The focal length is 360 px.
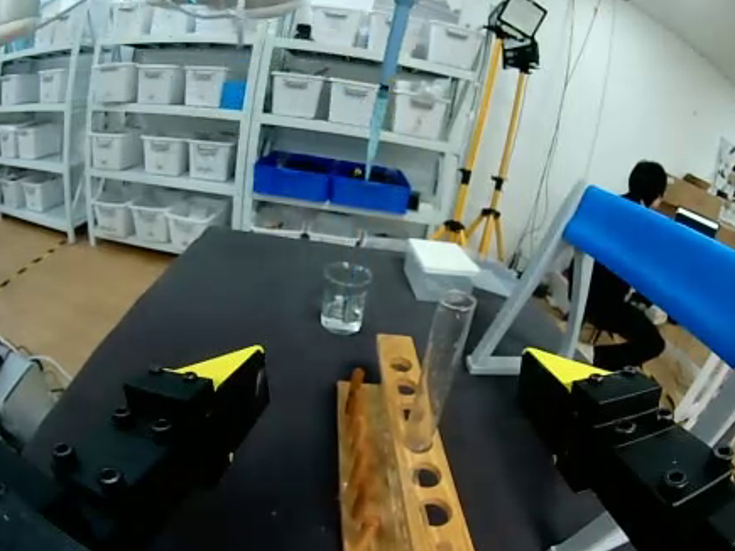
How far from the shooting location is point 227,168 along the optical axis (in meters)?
1.875

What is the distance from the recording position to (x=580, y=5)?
5.867 feet

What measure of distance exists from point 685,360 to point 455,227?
1.675 meters

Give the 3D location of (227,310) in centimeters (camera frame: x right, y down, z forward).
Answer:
(-20.3, 5.4, 48.9)

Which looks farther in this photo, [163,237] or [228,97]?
[163,237]

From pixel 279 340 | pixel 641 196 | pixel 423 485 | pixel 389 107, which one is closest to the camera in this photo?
pixel 423 485

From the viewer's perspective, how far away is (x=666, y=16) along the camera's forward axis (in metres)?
1.601

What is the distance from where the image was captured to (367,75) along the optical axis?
6.464 feet

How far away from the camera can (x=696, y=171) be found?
2.409 metres

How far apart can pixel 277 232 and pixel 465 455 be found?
186.2 centimetres

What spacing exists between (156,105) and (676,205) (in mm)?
4016

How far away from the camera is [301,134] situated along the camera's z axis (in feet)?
7.329

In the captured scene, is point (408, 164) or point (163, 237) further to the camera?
point (408, 164)

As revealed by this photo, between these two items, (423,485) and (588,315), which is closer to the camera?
(423,485)

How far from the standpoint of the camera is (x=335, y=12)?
1512mm

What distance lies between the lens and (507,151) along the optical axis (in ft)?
6.292

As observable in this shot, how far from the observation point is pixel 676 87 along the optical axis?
6.701ft

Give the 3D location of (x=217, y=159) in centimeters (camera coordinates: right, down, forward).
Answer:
(-86.7, -62.9, 182.6)

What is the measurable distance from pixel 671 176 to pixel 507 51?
1.904 metres

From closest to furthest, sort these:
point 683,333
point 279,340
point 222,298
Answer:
point 279,340, point 222,298, point 683,333

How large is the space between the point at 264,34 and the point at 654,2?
10.004ft

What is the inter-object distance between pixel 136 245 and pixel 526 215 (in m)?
2.871

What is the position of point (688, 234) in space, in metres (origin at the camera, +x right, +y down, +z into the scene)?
(0.249, -0.022, 0.193)
